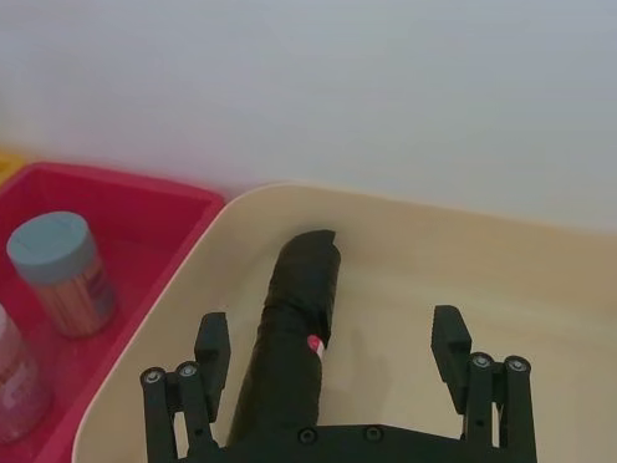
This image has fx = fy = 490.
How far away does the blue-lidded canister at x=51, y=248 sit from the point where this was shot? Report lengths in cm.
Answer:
Approximately 30.8 centimetres
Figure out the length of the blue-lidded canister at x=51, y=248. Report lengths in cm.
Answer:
Approximately 9.1 centimetres
